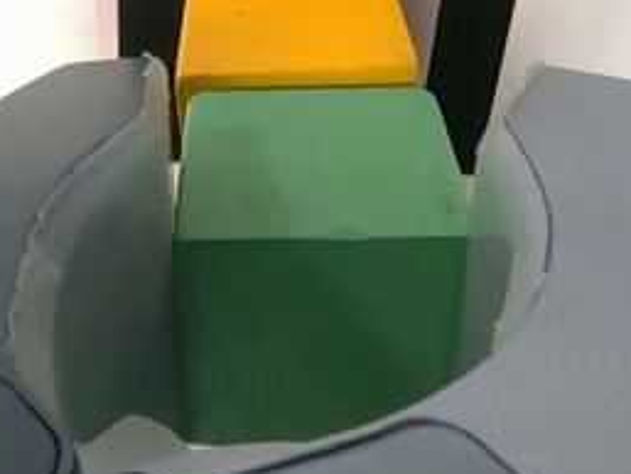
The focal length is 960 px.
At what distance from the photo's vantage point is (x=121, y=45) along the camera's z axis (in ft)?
0.777

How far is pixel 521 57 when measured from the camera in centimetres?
24.6

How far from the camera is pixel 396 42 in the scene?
0.546ft

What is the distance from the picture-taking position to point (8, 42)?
0.234 meters

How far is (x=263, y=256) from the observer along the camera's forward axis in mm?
123

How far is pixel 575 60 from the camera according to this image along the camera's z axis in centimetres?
24.8

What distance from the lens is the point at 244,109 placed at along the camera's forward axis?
0.147 m

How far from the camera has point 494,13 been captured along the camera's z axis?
23.8 centimetres

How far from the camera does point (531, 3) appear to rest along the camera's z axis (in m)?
0.238
